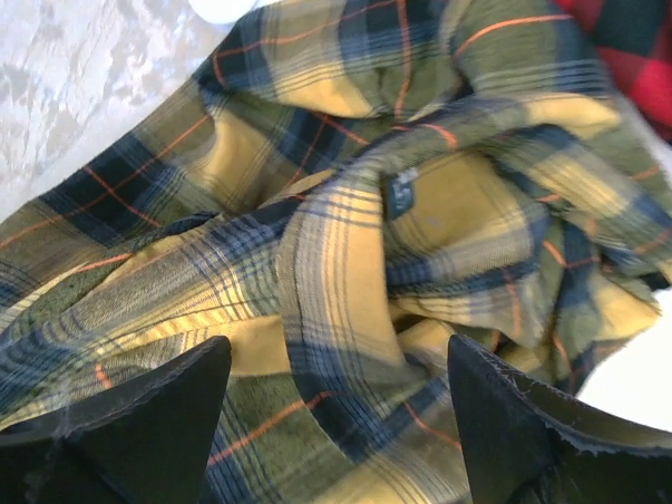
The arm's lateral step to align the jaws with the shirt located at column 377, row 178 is 1.2 centimeters to the right.
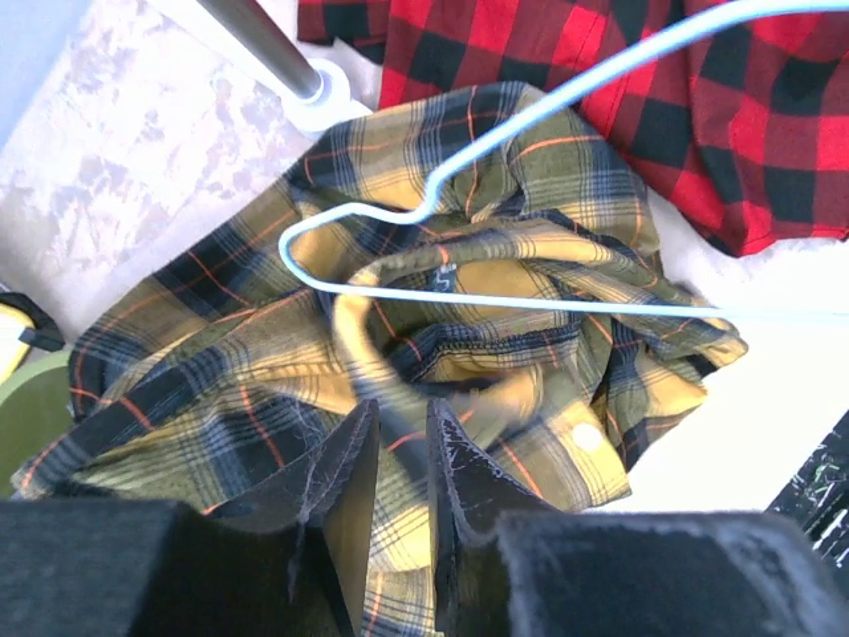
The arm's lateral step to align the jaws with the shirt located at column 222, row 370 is 8.1 centimeters to the left.
